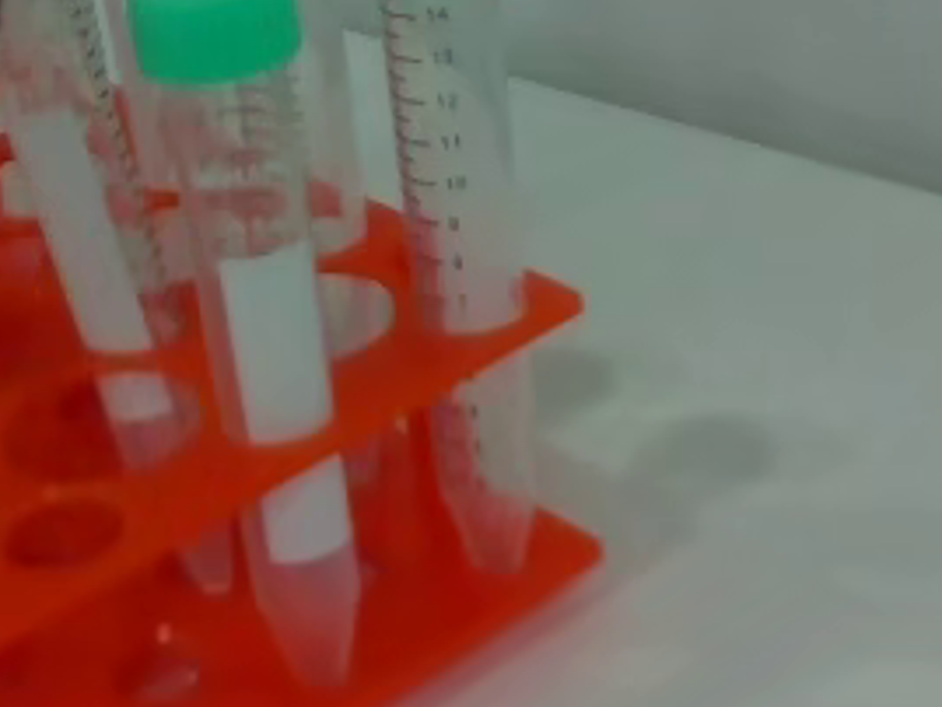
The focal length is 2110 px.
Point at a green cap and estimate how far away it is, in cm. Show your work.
Pixel: (211, 15)
Endpoints: (131, 33), (297, 5)
Size in pixels = √((297 - 131)² + (33 - 5)²) = 168 px
Real size ≈ 2.1 cm
Distance from the camera = focal length × real size / size in pixels = 2110 × 2.1 / 168 = 26.4 cm
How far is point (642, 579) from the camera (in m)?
0.334
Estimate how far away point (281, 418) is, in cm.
28.6
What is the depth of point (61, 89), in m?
0.302
